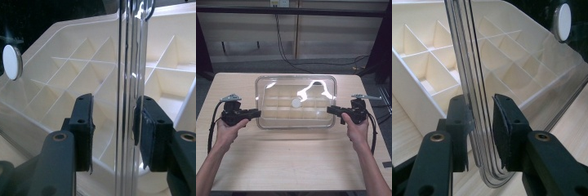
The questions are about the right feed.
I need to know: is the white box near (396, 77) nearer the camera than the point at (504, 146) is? no
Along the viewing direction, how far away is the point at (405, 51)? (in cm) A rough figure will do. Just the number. 25
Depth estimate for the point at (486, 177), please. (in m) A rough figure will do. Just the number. 0.10
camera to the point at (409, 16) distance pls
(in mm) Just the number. 232
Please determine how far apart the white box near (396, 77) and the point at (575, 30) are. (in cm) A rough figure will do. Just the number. 27
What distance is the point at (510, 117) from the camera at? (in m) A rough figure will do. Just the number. 0.08
